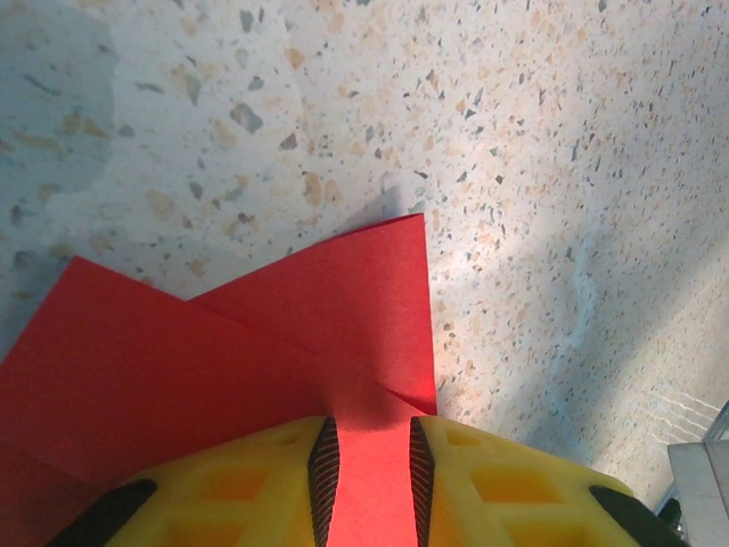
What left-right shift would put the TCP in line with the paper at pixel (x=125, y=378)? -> Left: 0.035 m
